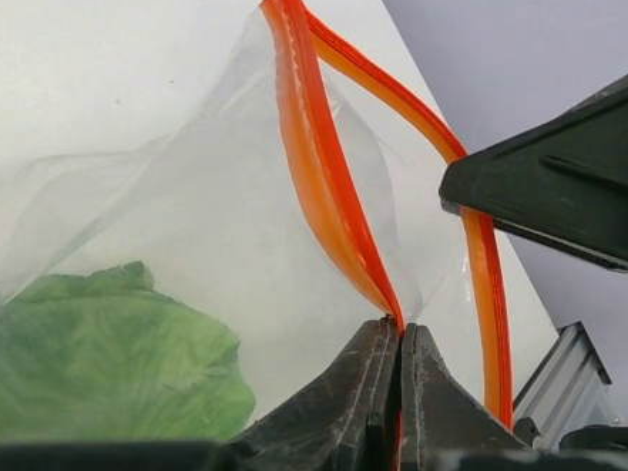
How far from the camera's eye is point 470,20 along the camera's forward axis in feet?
2.346

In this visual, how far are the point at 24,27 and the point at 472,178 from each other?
334 mm

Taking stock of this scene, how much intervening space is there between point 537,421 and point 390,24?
0.480 m

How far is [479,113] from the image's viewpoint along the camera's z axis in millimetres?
743

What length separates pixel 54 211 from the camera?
1.262 ft

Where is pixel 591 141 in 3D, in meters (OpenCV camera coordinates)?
(0.089, -0.031, 0.189)

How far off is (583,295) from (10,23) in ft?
2.130

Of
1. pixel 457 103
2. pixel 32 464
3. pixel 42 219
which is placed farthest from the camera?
pixel 457 103

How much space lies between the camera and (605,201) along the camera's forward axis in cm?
18.6

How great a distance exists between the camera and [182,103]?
1.567 feet

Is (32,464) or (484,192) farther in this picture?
(484,192)

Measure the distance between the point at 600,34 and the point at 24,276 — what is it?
23.27 inches

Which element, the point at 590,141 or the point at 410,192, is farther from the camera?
the point at 410,192

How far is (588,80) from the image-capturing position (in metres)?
0.658

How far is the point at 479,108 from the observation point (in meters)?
0.742

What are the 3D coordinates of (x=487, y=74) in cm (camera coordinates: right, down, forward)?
(20.8, -19.3, 72.2)

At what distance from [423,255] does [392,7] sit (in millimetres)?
343

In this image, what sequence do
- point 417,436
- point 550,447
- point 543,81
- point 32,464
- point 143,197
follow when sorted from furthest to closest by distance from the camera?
point 543,81 > point 550,447 > point 143,197 > point 417,436 > point 32,464

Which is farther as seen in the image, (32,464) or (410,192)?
(410,192)

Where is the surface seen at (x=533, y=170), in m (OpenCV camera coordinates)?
(0.072, -0.022, 0.195)

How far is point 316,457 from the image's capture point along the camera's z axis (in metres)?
0.069

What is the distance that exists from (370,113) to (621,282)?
1.229 ft

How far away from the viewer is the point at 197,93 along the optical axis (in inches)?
19.28
